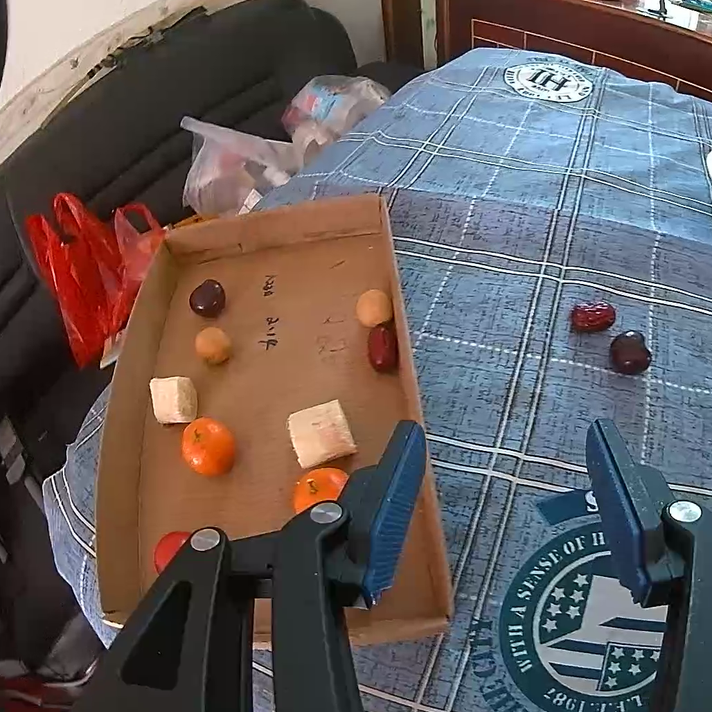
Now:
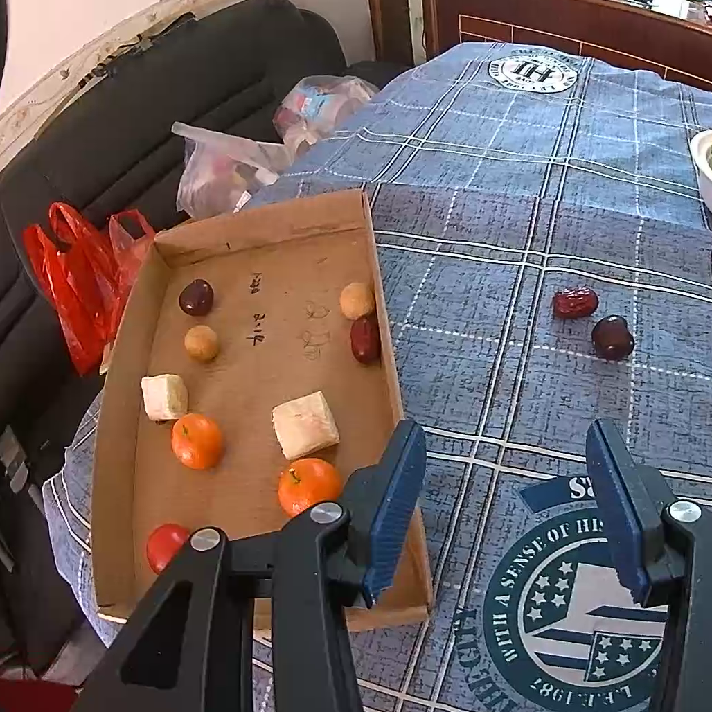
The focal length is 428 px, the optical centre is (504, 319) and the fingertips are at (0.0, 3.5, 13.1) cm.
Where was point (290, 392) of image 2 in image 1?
[306, 399]
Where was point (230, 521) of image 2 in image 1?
[235, 526]
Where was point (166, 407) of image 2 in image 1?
[176, 410]
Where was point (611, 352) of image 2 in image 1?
[628, 367]
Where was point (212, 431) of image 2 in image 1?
[224, 437]
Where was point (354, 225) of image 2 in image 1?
[370, 230]
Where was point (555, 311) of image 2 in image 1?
[573, 324]
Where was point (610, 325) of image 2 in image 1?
[627, 340]
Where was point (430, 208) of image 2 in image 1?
[447, 215]
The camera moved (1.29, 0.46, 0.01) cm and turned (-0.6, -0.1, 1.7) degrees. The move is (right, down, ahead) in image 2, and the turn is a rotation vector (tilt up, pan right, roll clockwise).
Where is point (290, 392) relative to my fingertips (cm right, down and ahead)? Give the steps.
Match in image 1: (306, 399)
Lens distortion: too large to triangulate
Estimated depth ~ 24.3 cm
Right of the camera ~ -13.5 cm
Down from the camera ~ 4.6 cm
From the fingertips = (right, down, depth) - fingertips = (-13.5, 4.6, 24.3) - (0.0, 3.5, 13.1) = (-13.5, 1.1, 11.2) cm
Is that point where the fingertips would close? no
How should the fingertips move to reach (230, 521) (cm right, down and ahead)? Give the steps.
Match in image 1: (235, 526)
Lens distortion: too large to triangulate
Estimated depth ~ 18.8 cm
Right of the camera ~ -15.7 cm
Down from the camera ~ 11.6 cm
From the fingertips = (right, down, depth) - fingertips = (-15.7, 11.6, 18.8) - (0.0, 3.5, 13.1) = (-15.7, 8.1, 5.7) cm
Is that point where the fingertips would close? no
